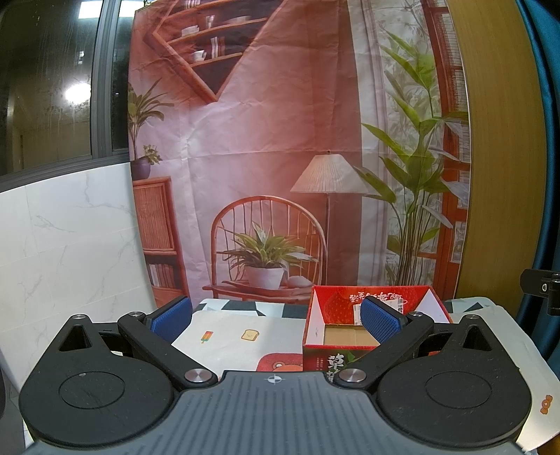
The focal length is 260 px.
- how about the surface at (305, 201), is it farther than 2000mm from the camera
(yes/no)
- no
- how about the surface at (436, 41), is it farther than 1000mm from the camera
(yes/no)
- no
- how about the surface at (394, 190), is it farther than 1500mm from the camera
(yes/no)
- no
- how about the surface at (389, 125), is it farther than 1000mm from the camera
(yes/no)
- no
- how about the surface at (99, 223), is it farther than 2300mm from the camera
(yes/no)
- no
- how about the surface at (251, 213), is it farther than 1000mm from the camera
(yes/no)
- no
